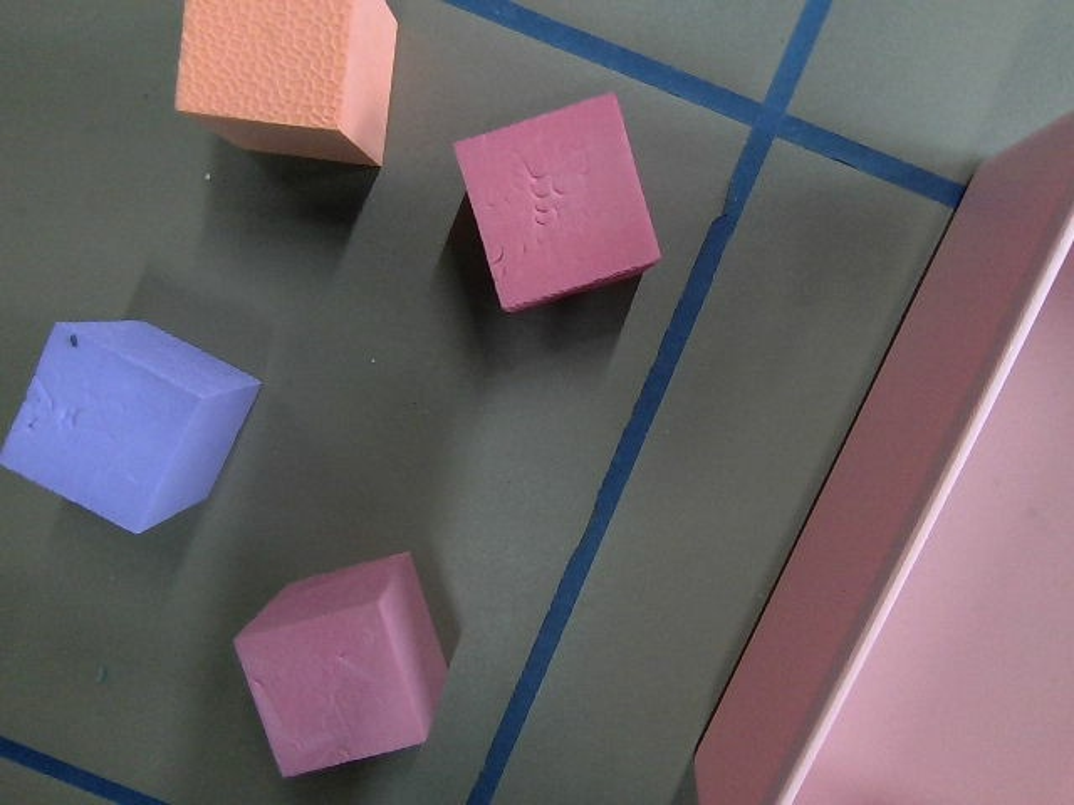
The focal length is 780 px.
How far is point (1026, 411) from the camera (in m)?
0.33
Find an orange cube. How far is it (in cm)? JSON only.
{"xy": [286, 76], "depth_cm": 27.0}
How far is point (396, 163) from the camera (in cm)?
33.1
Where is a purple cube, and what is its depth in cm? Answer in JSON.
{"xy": [128, 423], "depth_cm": 28.6}
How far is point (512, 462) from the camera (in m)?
0.34
